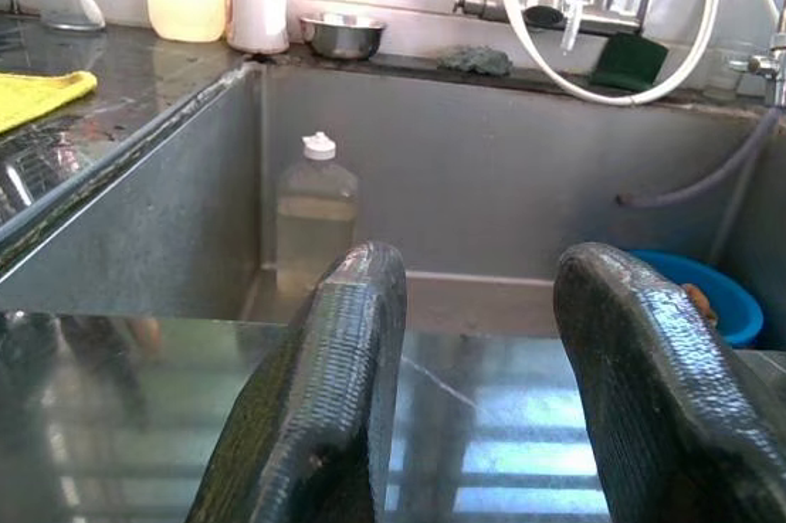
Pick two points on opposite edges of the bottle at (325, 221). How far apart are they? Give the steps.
Actual size ≈ 7.1 cm
Endpoints: (277, 221), (353, 221)
Size in pixels = 353 - 277 = 76 px
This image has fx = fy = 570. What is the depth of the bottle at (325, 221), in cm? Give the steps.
Depth = focal length · actual size / size in pixels = 570 · 7.1 / 76 = 53.2 cm
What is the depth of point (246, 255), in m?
0.51
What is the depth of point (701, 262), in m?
0.65
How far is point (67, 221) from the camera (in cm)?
21.2
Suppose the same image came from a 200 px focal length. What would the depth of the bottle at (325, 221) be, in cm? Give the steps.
Depth = focal length · actual size / size in pixels = 200 · 7.1 / 76 = 18.7 cm
